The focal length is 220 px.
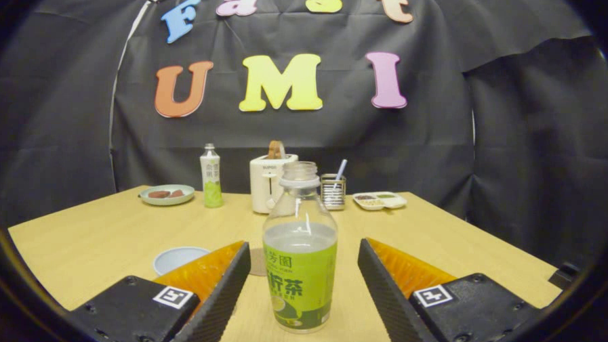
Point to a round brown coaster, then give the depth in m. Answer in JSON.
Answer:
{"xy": [257, 262], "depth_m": 0.320}

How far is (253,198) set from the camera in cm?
55.3

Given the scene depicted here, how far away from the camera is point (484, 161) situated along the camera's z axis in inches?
27.96

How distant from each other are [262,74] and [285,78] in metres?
0.098

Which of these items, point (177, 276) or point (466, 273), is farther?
point (466, 273)

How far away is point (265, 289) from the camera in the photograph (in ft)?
0.819

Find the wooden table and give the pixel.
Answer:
(89, 245)

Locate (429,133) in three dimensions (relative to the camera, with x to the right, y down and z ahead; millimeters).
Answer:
(531, -172, 803)

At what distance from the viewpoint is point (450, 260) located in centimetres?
27.3

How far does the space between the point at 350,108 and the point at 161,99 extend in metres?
0.844

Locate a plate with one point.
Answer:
[167, 194]

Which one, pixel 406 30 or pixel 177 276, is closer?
pixel 177 276

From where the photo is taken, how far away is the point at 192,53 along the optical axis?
78.8 centimetres

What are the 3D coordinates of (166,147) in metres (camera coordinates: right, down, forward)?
(-0.599, -0.103, 0.809)

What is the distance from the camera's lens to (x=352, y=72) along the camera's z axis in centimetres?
79.3

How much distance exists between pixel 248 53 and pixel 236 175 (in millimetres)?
606

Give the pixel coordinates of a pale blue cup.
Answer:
[176,257]

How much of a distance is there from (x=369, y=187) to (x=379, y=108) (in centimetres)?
36.7

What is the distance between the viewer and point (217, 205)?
58.9 cm

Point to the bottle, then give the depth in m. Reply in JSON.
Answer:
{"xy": [300, 250], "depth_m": 0.137}

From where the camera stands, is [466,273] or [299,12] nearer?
[466,273]

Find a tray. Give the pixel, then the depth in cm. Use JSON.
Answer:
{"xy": [379, 200], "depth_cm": 62.5}

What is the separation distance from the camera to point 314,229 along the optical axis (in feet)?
0.470
